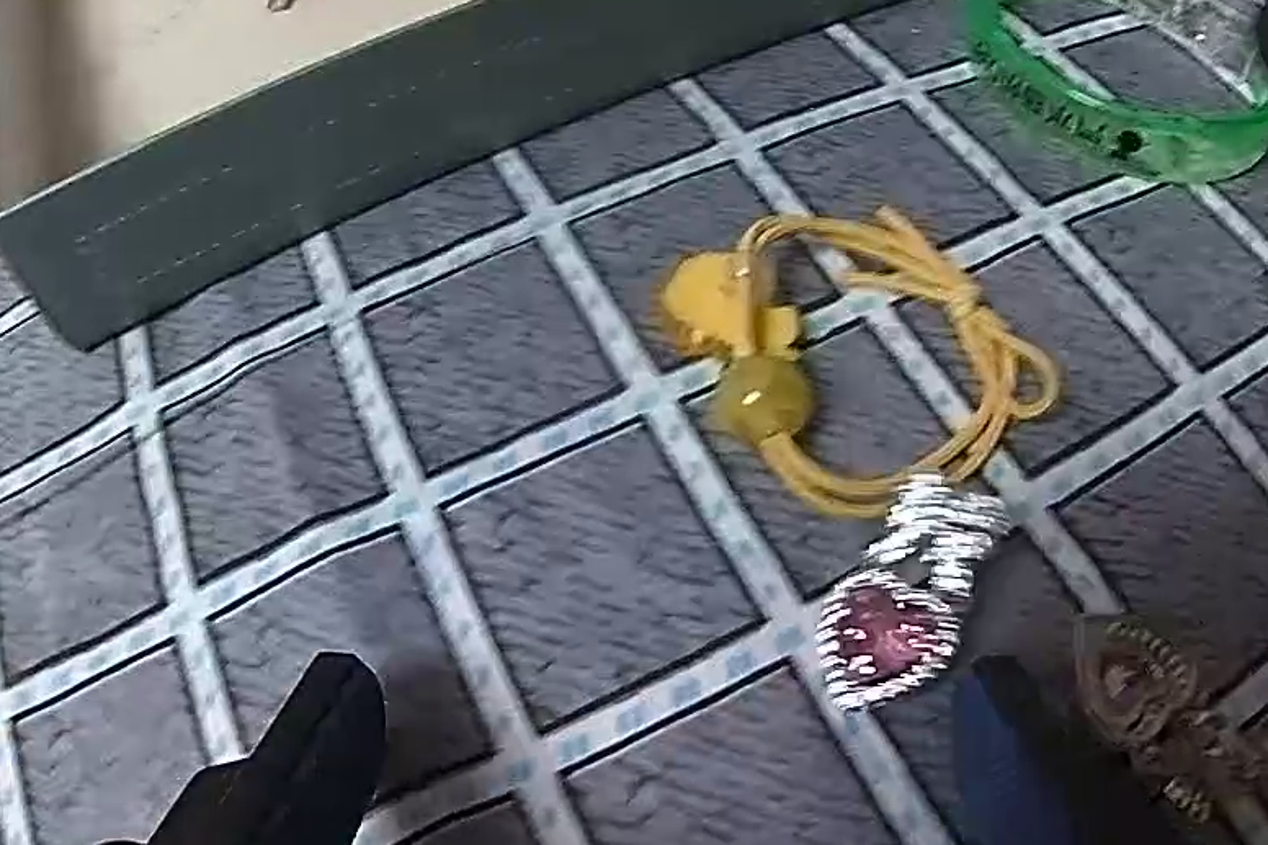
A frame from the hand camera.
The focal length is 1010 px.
If your gaze crosses the photo side to side and lands on the brown ornament later than the pink heart pendant, which edge is it heading toward, left or right?
A: left
B: right
Answer: B
Suppose each object is pasted where the other one was. Is the pink heart pendant now to the left or right of the brown ornament?
A: right
B: left
Answer: A
Using top-left origin pixel coordinates, which of the pink heart pendant or the brown ornament has the minimum vertical coordinate?
A: the pink heart pendant
B: the brown ornament
Answer: A
